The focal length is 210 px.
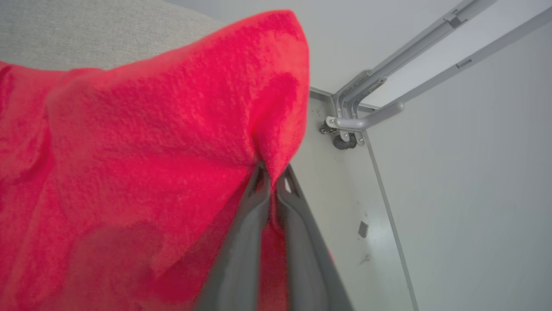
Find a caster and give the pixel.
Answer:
(340, 143)

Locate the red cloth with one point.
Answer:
(142,172)

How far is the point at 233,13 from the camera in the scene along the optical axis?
0.53m
